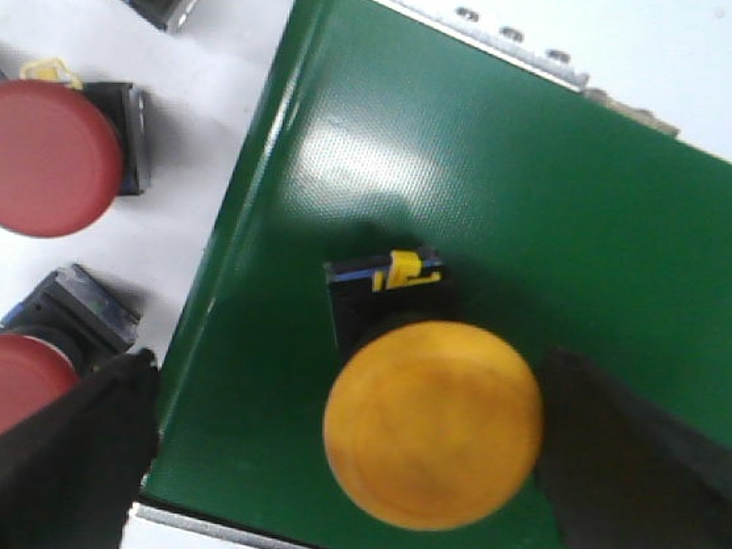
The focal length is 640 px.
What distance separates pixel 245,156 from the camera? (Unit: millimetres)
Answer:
About 172 millimetres.
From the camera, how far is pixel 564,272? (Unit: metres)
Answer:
About 0.188 metres.
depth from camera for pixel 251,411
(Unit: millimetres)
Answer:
About 184 millimetres.
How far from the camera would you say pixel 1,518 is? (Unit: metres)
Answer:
About 0.070 metres.
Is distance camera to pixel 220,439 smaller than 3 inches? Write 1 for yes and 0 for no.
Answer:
0
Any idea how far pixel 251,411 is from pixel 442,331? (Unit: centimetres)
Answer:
About 8.5 centimetres.
